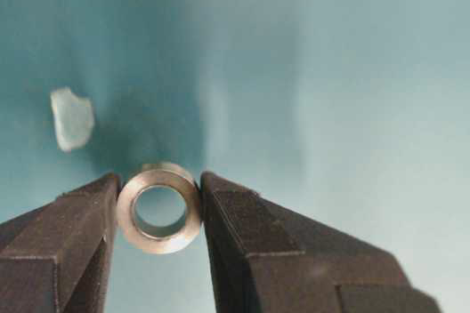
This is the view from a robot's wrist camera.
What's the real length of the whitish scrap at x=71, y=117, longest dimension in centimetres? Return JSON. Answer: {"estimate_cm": 1.9}
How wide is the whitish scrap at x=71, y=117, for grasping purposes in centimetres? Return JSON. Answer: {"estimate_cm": 1.2}
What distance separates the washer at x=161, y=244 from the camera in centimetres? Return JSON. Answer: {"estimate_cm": 16.3}
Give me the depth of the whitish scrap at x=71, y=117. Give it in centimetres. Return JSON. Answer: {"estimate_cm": 17.5}
